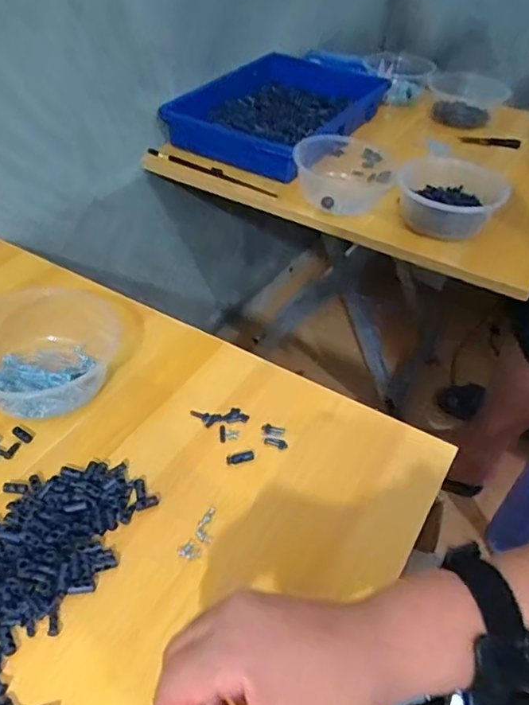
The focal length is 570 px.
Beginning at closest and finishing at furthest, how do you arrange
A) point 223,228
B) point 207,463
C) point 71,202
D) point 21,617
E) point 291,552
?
point 21,617
point 291,552
point 207,463
point 71,202
point 223,228

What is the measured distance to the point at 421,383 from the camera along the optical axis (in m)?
1.127

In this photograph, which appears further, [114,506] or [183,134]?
[183,134]

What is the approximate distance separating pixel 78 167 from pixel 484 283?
520 mm

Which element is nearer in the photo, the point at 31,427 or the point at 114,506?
the point at 114,506

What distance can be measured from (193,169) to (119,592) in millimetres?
585

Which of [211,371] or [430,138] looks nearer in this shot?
[211,371]

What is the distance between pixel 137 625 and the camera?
0.369 meters

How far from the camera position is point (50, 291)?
0.527 metres

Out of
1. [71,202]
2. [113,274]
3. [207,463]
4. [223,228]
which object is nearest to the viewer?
[207,463]

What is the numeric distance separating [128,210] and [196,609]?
62.0 cm

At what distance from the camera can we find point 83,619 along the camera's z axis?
367 millimetres

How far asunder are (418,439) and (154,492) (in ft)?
0.750

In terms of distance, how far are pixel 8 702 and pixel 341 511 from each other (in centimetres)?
25.9

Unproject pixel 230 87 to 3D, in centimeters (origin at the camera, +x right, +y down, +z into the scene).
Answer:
(-5.0, -38.0, 84.7)

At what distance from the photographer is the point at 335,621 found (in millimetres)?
268

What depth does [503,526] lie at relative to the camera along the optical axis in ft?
2.894

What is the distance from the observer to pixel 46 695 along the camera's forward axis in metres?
0.332

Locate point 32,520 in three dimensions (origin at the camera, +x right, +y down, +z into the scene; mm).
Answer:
(-168, 122, 400)

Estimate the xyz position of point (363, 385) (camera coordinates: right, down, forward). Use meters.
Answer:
(0.204, 0.070, 1.194)

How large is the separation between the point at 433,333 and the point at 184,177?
57.0cm

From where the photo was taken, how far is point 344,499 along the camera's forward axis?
0.452 meters

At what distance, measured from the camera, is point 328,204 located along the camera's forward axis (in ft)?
2.379
